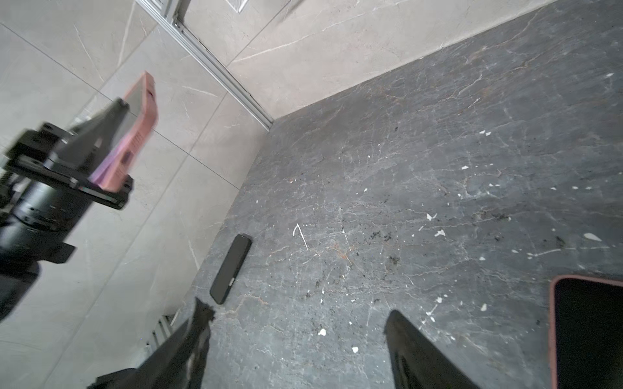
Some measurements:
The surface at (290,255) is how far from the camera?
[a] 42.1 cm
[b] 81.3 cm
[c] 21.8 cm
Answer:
a
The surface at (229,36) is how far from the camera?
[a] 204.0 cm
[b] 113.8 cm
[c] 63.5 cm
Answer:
c
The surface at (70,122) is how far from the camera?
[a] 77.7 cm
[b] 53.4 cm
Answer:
b
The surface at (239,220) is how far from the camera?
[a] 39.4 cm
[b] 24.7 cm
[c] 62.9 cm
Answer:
c
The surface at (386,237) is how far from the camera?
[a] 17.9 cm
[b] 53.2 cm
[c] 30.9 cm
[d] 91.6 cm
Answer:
c
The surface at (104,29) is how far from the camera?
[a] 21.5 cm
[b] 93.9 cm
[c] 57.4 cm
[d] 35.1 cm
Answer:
c
